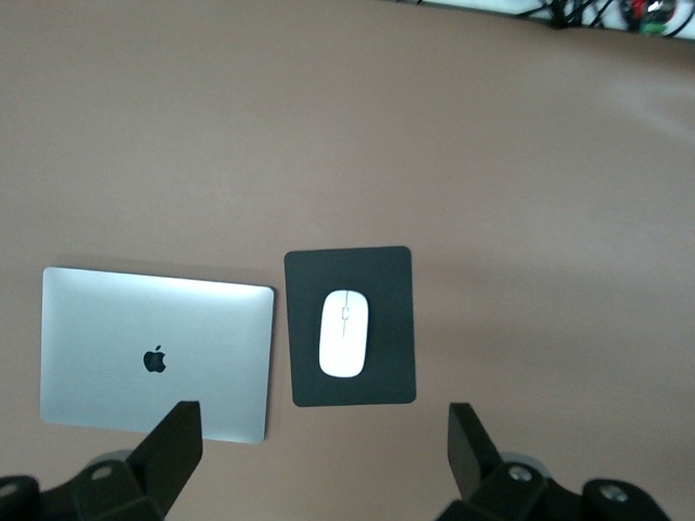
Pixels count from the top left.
How far does the camera sit from the surface at 357,325, in cm?
53.7cm

Q: distance between the surface at 652,186 and the surface at 444,197, in cm?
26.6cm

I'm checking: the surface at 213,144 further than 30cm from the camera? Write 1 for yes and 0 for no.
1

Depth to the surface at 652,186, please. I need it in cm.
53.3cm

